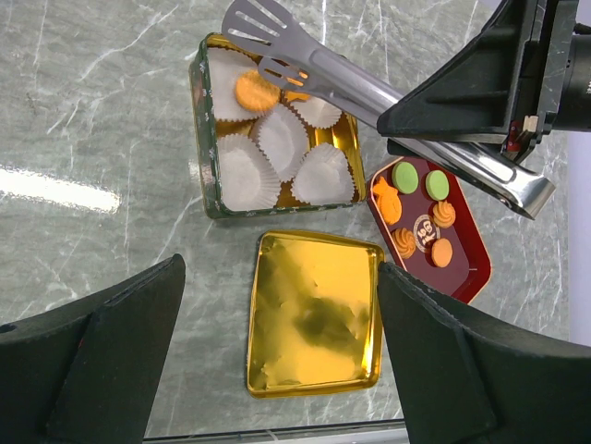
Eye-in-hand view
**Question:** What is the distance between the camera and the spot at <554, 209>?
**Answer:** 71.7 centimetres

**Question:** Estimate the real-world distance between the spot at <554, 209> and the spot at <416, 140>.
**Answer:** 63.0 centimetres

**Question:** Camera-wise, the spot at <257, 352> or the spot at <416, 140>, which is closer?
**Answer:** The spot at <416, 140>

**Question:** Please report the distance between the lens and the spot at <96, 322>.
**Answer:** 8.4 centimetres

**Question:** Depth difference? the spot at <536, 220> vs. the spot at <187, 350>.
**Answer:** 33.5 centimetres

